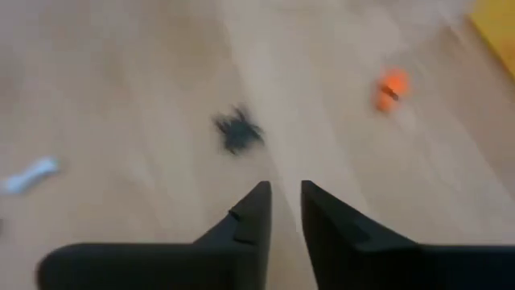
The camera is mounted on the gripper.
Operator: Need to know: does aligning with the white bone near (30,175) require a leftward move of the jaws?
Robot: Yes
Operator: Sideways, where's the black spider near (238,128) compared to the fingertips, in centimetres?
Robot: Left: 2.4 centimetres
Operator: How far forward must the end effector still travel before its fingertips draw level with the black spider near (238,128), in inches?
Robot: 2.6 inches
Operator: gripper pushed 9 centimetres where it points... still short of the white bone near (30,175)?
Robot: No
